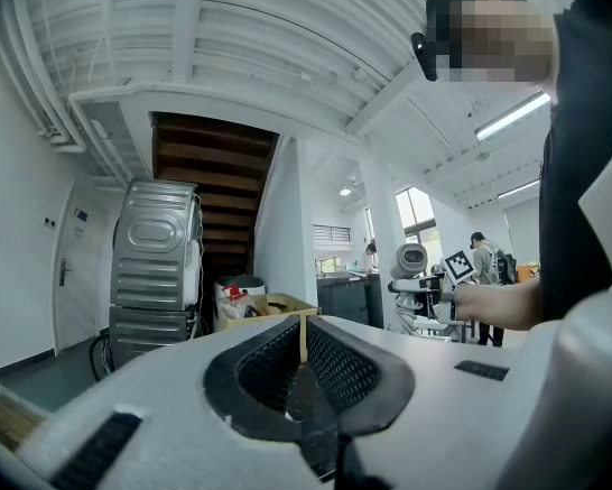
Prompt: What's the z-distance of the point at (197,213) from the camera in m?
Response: ~1.19m

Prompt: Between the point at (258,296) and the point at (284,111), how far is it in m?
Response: ~1.54m

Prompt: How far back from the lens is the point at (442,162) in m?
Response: ~2.20m

